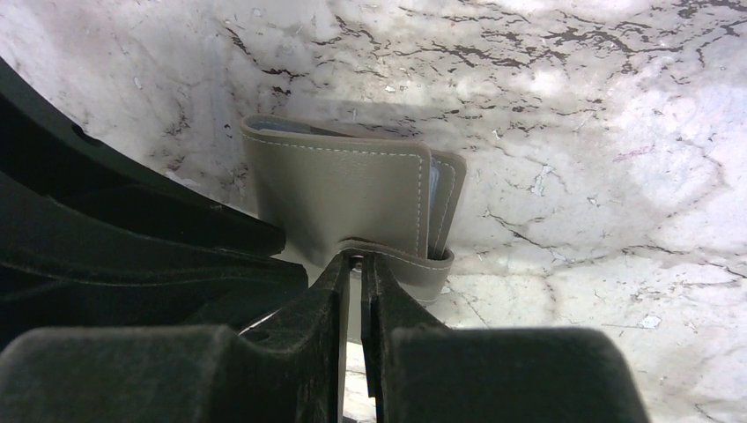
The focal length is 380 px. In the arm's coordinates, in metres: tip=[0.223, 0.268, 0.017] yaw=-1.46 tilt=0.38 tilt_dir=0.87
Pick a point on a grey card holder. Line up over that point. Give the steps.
Grey card holder: at (356, 193)
Where the gripper would land: (371, 233)
Error right in the picture ≈ -0.001 m
Error up in the picture ≈ 0.030 m
Picture right, in the arm's axes = (cos(yaw), sin(yaw)) = (cos(-1.46), sin(-1.46)) = (0.111, -0.994)
Picture up, in the arm's axes = (-sin(yaw), cos(yaw)) = (0.994, 0.111)
Move = error right × picture right + error up × picture up = -0.001 × (0.111, -0.994) + 0.030 × (0.994, 0.111) = (0.030, 0.004) m
Goal = tip + move = (0.223, 0.268) + (0.030, 0.004) = (0.253, 0.272) m
Length of the move = √(0.030² + 0.004²) = 0.030 m
Lined up before moving (within 0.02 m)? 0.030 ≥ 0.02, so no
